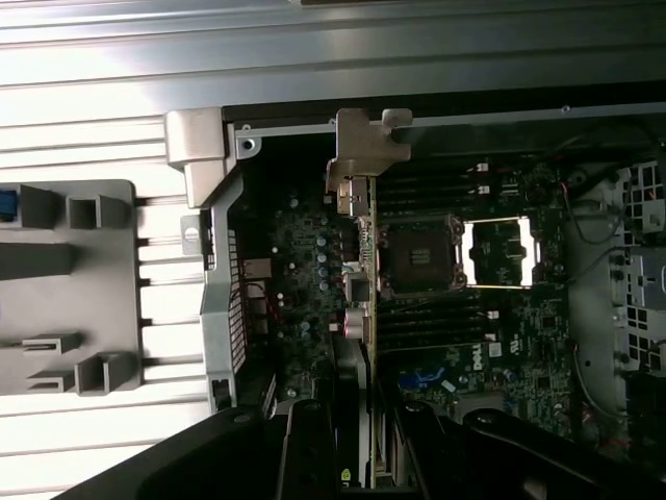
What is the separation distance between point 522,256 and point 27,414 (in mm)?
497

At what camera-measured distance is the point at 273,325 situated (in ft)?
1.250

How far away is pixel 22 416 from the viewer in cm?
40.6

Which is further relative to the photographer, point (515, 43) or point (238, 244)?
point (515, 43)

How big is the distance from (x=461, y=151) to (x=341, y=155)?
26.8 cm

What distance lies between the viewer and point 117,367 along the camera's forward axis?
37.5 cm

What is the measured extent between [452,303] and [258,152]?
0.788ft

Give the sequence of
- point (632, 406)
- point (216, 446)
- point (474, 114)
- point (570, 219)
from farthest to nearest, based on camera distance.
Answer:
point (570, 219)
point (632, 406)
point (474, 114)
point (216, 446)

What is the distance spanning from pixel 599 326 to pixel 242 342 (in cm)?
35.2

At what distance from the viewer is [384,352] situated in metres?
0.389

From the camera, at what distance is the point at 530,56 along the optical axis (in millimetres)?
402

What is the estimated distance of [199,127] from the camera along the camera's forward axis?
234 mm

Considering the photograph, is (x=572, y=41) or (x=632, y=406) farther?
(x=572, y=41)

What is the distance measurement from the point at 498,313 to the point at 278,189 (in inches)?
9.39

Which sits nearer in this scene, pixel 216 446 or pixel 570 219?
pixel 216 446

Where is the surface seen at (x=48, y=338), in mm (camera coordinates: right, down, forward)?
(-265, 77, 379)

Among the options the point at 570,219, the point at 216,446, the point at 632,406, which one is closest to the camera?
the point at 216,446

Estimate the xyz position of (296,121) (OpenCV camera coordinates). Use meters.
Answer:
(-0.021, -0.077, 0.236)

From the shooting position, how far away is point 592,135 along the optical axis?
1.008 feet

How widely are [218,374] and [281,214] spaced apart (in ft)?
0.600

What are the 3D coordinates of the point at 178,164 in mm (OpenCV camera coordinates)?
(-91, -54, 242)

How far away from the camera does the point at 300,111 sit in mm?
235

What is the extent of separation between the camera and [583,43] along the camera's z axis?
40.2 centimetres
